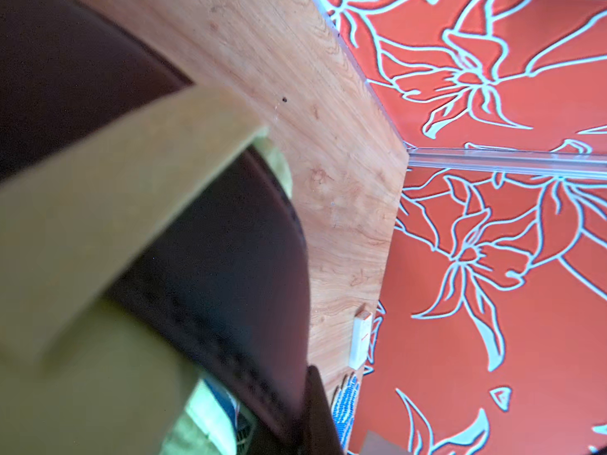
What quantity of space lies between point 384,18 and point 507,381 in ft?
2.103

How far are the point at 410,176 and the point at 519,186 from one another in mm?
217

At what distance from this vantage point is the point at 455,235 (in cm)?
65.4

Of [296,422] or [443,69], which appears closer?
[296,422]

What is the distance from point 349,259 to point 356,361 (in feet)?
0.668

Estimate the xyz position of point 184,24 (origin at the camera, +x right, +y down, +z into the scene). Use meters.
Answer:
(-0.081, -0.129, 0.183)

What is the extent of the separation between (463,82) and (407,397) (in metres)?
0.610

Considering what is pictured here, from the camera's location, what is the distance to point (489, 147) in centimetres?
61.2

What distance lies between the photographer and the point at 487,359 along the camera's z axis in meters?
0.593

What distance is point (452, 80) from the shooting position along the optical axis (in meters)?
0.423

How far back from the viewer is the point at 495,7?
0.296 m

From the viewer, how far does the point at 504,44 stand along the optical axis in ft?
1.112

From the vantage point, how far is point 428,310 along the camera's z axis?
66.1 cm

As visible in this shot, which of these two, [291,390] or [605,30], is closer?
[291,390]

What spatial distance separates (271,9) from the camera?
243 millimetres

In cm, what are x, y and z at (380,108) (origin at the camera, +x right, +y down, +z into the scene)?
(12.8, -18.8, 47.7)

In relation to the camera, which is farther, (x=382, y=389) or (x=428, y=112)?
(x=382, y=389)
